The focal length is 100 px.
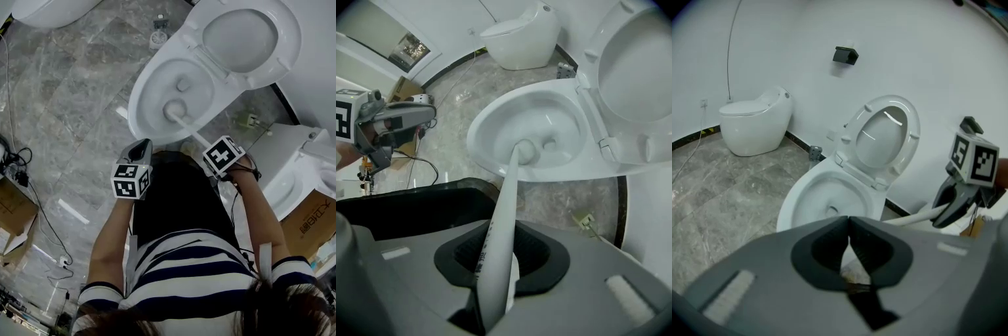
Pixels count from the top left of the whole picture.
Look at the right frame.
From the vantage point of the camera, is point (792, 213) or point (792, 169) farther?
point (792, 169)

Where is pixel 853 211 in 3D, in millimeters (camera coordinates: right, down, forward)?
(70, 246, 526)

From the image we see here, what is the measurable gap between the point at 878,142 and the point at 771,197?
2.562 ft

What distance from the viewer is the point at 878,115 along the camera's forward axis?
0.431m

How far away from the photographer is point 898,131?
0.429m

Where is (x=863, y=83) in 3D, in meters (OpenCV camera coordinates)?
(0.177, -0.682, 0.641)

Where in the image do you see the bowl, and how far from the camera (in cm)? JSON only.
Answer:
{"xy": [821, 196], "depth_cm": 53.1}

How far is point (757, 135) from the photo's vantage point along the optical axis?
0.708 m

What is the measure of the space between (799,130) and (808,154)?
325 mm

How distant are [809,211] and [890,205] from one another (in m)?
0.860

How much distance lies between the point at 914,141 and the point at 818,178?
478 millimetres

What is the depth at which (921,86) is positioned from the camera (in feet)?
1.502

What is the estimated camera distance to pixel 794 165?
946 millimetres

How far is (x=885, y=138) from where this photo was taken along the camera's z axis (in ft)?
1.525

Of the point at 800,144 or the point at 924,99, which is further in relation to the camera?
the point at 800,144

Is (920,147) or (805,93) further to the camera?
(805,93)

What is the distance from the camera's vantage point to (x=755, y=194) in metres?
0.589

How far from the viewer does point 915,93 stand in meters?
0.502
